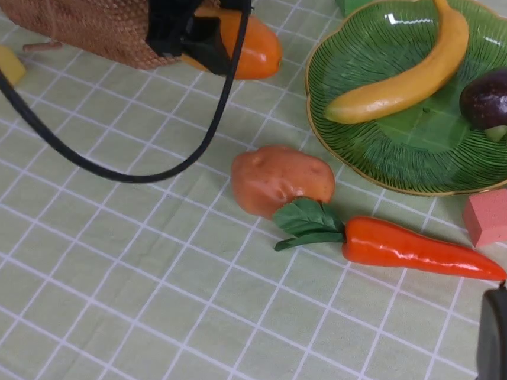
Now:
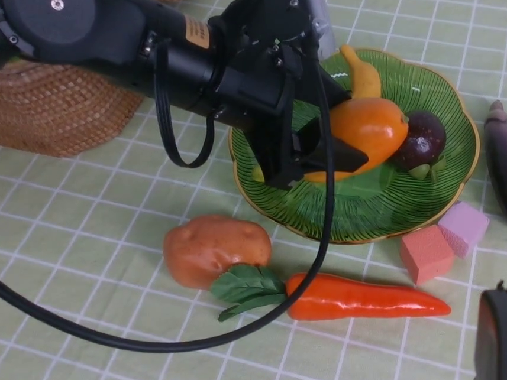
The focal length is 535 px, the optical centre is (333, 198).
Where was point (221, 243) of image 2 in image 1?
[288, 174]
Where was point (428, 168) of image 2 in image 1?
[506, 130]
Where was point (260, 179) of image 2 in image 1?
[331, 118]
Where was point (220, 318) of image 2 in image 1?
[276, 247]
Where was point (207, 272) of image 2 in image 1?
[271, 200]
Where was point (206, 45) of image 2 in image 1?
moved
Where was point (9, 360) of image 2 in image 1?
[74, 255]
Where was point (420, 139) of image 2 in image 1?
[503, 98]
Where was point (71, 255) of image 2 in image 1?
[140, 165]
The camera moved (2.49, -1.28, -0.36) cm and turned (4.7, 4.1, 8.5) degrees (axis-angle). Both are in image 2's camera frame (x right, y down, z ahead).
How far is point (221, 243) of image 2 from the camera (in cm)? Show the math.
Match in image 1: (288, 174)
Lens distortion: small
Without the rotation = (288, 174) rotated by (-4.7, -4.1, -8.5) degrees = (249, 228)
Parallax in x = 249 - 221 = 28 px
Pixels from centre = 249 - 333 = -84 px
Depth = (focal length * move right - pixels from centre * move ahead) / parallax = (535 * 2.49 - (-84) * (-0.36)) / 28 = (1332.15 - 30.24) / 28 = 1301.91 / 28 = 46.5 cm
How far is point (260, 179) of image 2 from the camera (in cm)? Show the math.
Match in image 1: (331, 118)
Lens distortion: small
Without the rotation = (331, 118) rotated by (-4.7, -4.1, -8.5) degrees = (284, 166)
Parallax in x = 284 - 260 = 24 px
Pixels from centre = 284 - 333 = -49 px
Depth = (focal length * move right - pixels from centre * move ahead) / parallax = (535 * 2.49 - (-49) * (-0.36)) / 24 = (1332.15 - 17.64) / 24 = 1314.51 / 24 = 54.8 cm
